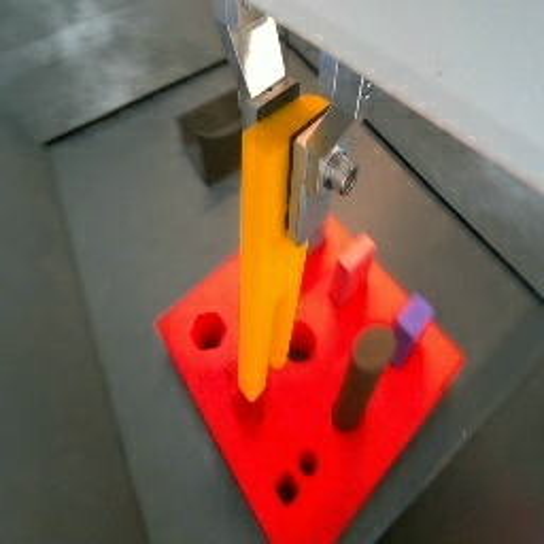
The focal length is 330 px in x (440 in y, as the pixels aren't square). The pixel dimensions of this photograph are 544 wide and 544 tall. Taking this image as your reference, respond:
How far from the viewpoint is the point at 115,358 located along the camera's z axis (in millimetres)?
396

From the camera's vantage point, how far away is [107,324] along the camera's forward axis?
41.7 centimetres

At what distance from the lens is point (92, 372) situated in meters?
0.37

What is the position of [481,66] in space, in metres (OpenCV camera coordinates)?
(0.041, -0.030, 0.063)

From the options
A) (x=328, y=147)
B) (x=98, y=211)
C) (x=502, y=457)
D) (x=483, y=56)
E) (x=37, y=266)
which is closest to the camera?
(x=483, y=56)

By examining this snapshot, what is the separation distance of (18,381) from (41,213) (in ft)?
0.73

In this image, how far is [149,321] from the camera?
1.369 feet

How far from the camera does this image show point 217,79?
653mm

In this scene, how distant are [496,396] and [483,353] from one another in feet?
0.12

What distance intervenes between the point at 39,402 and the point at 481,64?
0.38 m

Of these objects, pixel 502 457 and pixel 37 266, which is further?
pixel 37 266

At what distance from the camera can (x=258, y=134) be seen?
0.389 feet

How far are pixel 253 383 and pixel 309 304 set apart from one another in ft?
0.56

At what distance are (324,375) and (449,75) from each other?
28.3cm

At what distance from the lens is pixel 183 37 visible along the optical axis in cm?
64.0

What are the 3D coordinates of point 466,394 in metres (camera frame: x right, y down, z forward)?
(0.223, 0.100, 0.366)

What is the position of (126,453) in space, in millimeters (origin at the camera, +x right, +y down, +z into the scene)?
(-147, 142, 348)

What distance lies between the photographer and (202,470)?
339 millimetres

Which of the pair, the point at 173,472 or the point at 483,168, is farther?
the point at 483,168

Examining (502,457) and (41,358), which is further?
(41,358)

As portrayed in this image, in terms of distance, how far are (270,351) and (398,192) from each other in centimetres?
37.4

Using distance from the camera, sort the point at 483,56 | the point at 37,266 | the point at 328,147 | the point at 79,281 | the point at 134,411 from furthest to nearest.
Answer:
1. the point at 79,281
2. the point at 37,266
3. the point at 134,411
4. the point at 328,147
5. the point at 483,56

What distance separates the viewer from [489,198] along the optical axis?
45.8 centimetres
